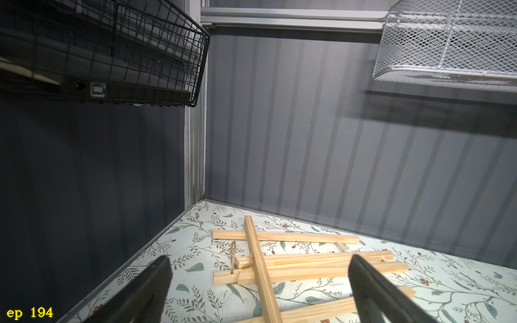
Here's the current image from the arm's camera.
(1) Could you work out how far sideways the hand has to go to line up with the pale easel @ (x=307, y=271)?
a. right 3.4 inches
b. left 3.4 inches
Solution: a.
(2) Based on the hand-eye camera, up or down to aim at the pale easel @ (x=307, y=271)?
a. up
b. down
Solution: b.
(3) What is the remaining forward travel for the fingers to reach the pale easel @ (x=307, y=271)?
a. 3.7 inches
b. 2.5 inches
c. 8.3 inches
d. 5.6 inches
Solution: d.
